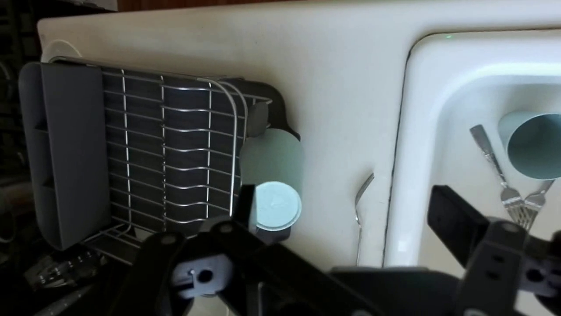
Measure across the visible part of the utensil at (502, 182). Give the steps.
Actual size ≈ 14.4 cm
Opposite edges: (472, 127), (522, 219)
Apparent size = √((522 - 472)² + (219 - 127)²) = 105 px
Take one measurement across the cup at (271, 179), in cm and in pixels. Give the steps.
Actual size ≈ 6.3 cm
Opposite edges: (241, 179), (302, 179)
Apparent size = 302 - 241 = 61 px
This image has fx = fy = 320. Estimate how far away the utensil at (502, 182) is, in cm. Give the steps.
Depth = focal length · actual size / apparent size = 320 · 14.4 / 105 = 43.9 cm
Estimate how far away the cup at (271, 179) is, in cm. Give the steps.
Depth = focal length · actual size / apparent size = 320 · 6.3 / 61 = 33.0 cm
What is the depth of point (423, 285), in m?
0.09
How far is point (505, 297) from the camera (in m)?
0.08
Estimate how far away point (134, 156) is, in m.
0.58
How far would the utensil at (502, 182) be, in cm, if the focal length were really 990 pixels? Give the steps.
Depth = focal length · actual size / apparent size = 990 · 14.4 / 105 = 135.8 cm
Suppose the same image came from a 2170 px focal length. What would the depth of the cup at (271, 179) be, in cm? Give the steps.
Depth = focal length · actual size / apparent size = 2170 · 6.3 / 61 = 224.1 cm
